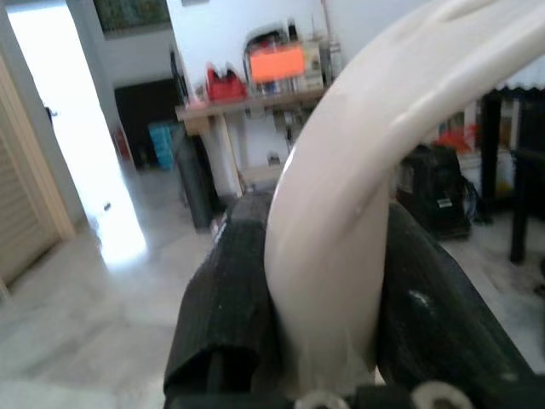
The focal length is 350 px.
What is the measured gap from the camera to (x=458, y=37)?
66mm

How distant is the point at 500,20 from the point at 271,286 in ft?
0.213

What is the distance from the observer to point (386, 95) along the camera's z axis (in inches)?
2.88

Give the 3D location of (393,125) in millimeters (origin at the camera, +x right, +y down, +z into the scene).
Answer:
(26, -16, 72)

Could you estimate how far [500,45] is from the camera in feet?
0.205

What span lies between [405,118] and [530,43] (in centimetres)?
2.4

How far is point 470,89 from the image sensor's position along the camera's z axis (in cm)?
6.8

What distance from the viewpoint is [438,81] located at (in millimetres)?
67

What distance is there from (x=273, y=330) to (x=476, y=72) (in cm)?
6.2

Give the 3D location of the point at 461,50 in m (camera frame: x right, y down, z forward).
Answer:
(0.037, -0.029, 0.065)

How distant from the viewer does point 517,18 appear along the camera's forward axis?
0.062 meters

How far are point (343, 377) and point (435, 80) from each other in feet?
0.200

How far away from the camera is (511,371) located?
7.1 cm

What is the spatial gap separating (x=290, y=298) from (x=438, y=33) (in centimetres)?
6.0

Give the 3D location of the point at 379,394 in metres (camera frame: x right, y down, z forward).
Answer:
(0.023, 0.041, 0.072)

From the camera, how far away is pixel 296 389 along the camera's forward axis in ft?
0.221

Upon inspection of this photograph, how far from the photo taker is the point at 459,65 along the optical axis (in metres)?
0.065
